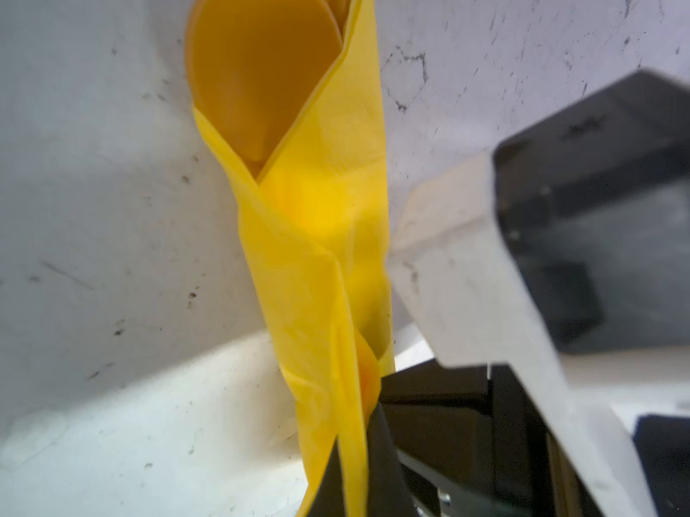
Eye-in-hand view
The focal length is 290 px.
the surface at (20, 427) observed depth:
8.7 cm
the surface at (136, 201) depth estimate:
8.3 cm
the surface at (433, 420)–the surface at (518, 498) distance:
2.8 cm
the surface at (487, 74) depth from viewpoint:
13.8 cm
